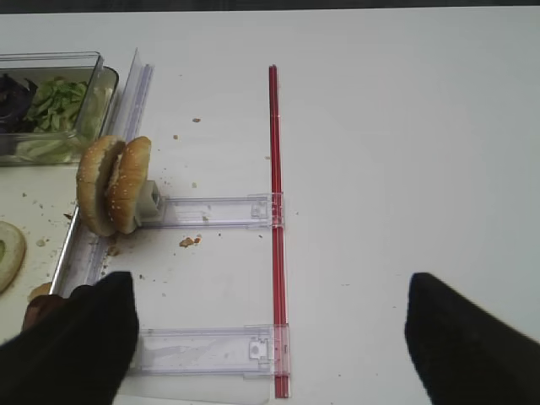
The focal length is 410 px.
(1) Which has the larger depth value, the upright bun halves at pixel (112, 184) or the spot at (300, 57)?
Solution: spot at (300, 57)
